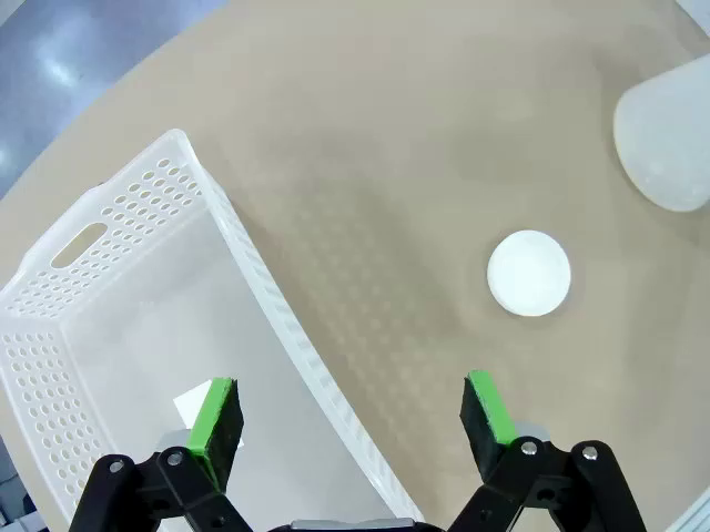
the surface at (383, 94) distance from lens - 10 in
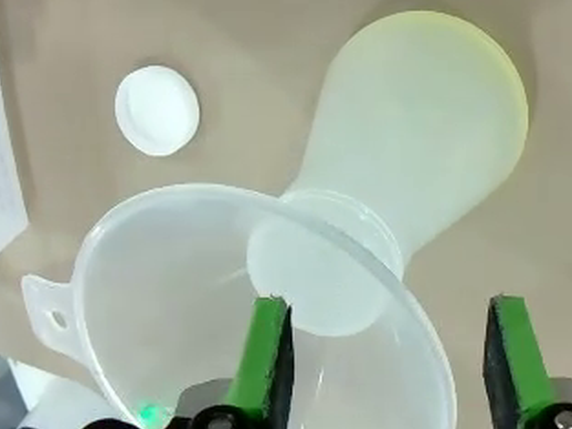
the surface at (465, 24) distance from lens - 12 in
